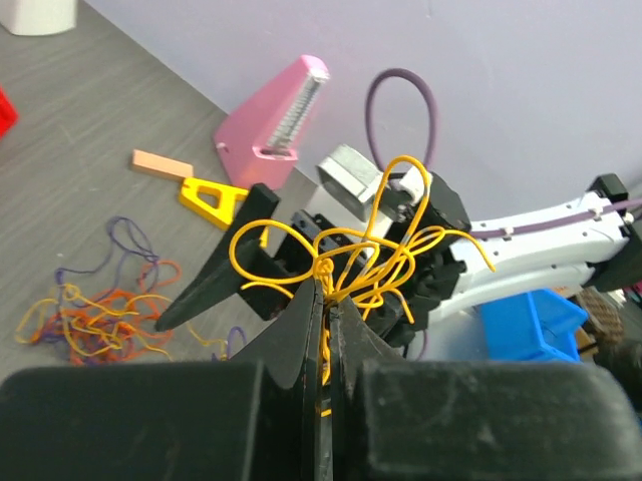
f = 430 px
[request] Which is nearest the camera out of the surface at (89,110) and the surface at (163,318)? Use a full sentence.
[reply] Of the surface at (163,318) and the surface at (89,110), the one nearer the lens is the surface at (163,318).
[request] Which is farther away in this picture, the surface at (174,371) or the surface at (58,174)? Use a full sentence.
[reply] Comparing the surface at (58,174) and the surface at (174,371), the more distant object is the surface at (58,174).
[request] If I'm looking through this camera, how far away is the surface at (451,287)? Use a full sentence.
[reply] Along the camera's viewing axis, the surface at (451,287) is 418 mm out.
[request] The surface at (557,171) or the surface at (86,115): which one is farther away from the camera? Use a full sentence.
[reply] When the surface at (557,171) and the surface at (86,115) are compared by camera distance, the farther is the surface at (557,171).
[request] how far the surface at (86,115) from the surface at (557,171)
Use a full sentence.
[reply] As the crow flies, the surface at (86,115) to the surface at (557,171) is 696 mm.
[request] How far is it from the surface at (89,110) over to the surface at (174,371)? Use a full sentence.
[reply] In the real scene, the surface at (89,110) and the surface at (174,371) are separated by 623 mm, point to point.
